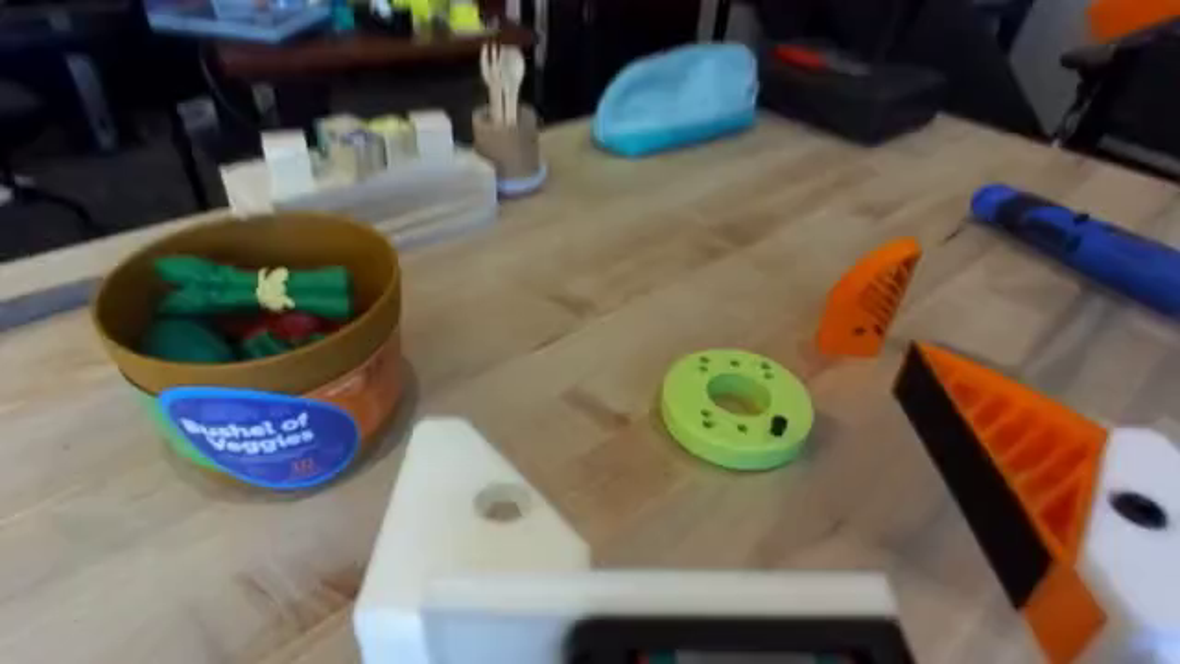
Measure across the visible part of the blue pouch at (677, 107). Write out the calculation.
Physical span ≈ 9.8 cm
Edges: (664, 53), (686, 144)
Apparent span = sqrt((686 - 664)^2 + (144 - 53)^2) = 94 px
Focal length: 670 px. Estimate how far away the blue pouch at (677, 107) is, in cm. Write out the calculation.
Distance = focal length * physical span / apparent span = 670 * 9.8 / 94 = 69.9 cm
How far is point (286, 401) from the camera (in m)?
0.295
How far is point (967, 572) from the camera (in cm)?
33.1
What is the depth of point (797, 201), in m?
0.654
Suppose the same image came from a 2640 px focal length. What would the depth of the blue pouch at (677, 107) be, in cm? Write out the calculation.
Distance = focal length * physical span / apparent span = 2640 * 9.8 / 94 = 275.2 cm
